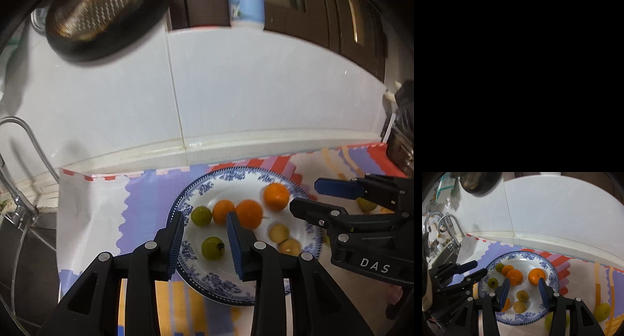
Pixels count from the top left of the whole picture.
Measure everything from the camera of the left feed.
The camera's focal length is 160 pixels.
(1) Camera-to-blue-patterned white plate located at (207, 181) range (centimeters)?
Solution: Approximately 26.3 cm.
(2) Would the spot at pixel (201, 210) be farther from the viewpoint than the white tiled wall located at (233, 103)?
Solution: No.
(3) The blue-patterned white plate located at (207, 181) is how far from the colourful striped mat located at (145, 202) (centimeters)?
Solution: Approximately 11.0 cm.
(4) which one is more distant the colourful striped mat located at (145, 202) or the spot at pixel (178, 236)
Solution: The colourful striped mat located at (145, 202).
